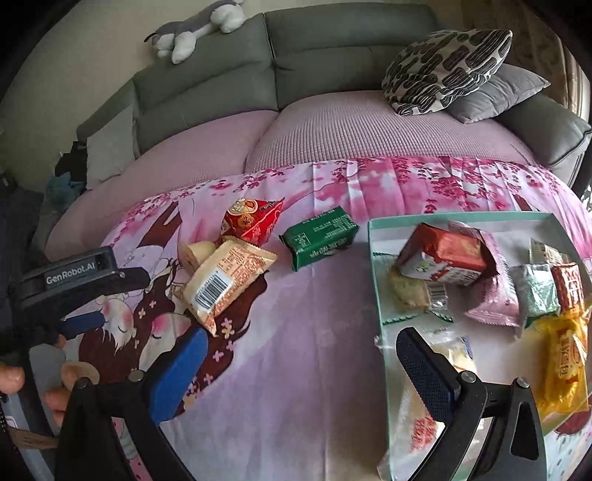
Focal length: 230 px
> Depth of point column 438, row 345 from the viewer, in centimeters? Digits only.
12
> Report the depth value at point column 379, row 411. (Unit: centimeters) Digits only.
13
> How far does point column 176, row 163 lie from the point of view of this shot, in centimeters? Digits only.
54
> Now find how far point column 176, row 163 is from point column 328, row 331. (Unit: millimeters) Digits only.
616
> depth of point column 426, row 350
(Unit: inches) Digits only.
3
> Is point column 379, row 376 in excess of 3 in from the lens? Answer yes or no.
Yes
